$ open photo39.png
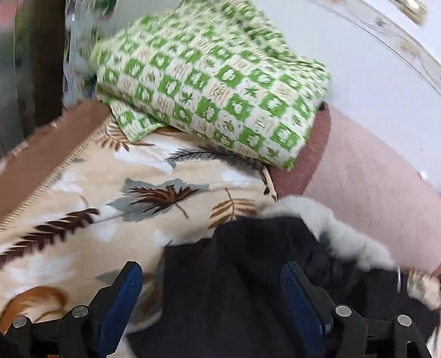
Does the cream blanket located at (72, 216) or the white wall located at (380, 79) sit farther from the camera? the white wall
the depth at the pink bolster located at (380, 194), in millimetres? 485 millimeters
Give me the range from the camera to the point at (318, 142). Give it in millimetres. 503 millimeters
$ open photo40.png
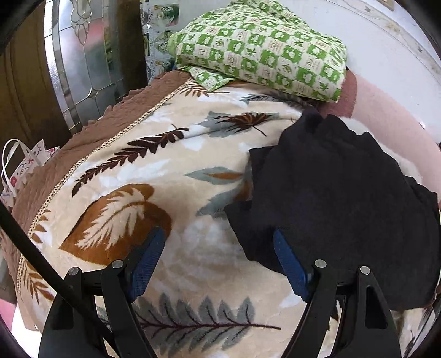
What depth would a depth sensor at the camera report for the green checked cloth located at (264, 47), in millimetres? 292 millimeters
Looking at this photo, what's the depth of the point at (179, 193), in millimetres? 206 millimeters
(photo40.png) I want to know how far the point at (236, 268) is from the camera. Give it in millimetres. 162 millimeters
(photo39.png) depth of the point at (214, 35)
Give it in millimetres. 428 millimeters
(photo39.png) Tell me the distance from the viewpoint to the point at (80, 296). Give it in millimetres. 218 millimeters
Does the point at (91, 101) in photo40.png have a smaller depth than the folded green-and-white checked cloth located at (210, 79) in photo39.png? nope
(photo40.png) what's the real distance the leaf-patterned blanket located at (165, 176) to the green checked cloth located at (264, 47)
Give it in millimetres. 366 millimeters
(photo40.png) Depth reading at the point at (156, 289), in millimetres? 137 millimeters
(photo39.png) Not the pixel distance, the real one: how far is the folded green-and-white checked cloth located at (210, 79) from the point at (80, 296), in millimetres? 404 millimeters
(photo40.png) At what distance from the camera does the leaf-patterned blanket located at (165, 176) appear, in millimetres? 229 millimeters
